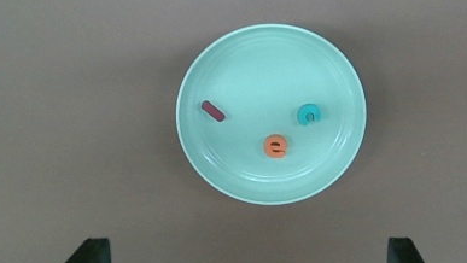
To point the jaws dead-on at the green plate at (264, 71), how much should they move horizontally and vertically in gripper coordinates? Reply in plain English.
Move 0.01 m to the left and 0.03 m up.
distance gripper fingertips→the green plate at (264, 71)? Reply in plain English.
It's 0.34 m.
